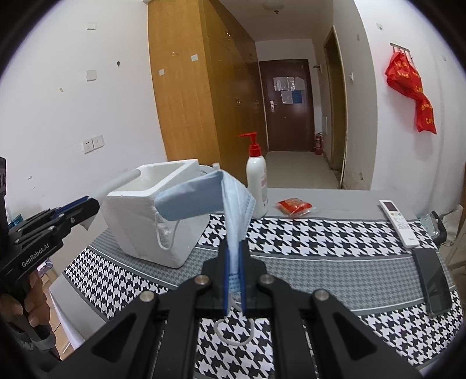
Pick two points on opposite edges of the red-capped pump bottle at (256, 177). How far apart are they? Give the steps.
Physical size ~ 19.7 cm
Edges: (250, 132), (262, 217)
Apparent size = sqrt((262 - 250)**2 + (217 - 132)**2) = 86 px
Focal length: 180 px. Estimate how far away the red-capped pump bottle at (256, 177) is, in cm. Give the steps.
Depth = focal length * physical size / apparent size = 180 * 19.7 / 86 = 41.2 cm
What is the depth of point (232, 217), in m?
0.120
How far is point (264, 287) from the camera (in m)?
0.073
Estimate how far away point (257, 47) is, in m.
2.747
